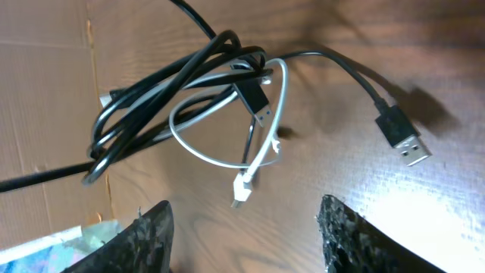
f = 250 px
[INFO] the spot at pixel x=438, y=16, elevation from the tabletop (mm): 0
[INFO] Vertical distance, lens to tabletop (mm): 177
